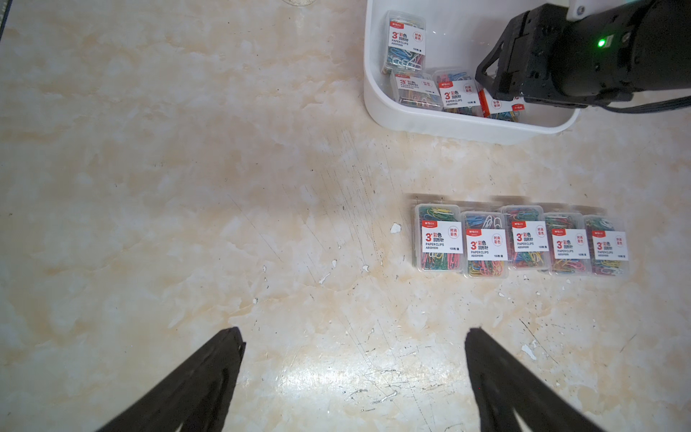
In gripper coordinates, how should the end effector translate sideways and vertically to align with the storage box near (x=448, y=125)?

Right by 11.0 centimetres, then up by 4.6 centimetres.

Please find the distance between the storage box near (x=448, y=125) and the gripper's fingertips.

24.1 centimetres.

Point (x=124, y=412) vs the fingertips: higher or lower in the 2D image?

Lower.

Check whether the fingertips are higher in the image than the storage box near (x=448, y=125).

No.

